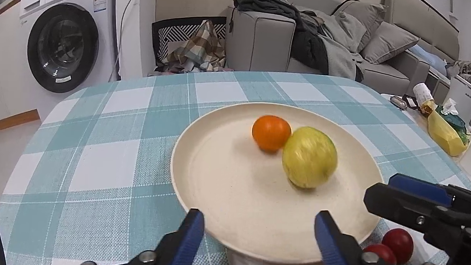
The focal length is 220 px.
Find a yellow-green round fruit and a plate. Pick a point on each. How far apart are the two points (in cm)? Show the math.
Yellow-green round fruit: at (309, 152), depth ≈ 17.2 cm
Plate: at (251, 208), depth ≈ 17.5 cm
Offset in the image plane ≈ 6.5 cm
Depth offset = 17.5 − 17.2 = 0.3 cm
Distance = √(offset in the image plane² + depth offset²) = √(6.5² + 0.3²) = 6.5 cm
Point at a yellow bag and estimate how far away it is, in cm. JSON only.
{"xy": [442, 132], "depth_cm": 47.8}
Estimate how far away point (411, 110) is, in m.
0.69
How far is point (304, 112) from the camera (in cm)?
26.3
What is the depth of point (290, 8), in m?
0.83
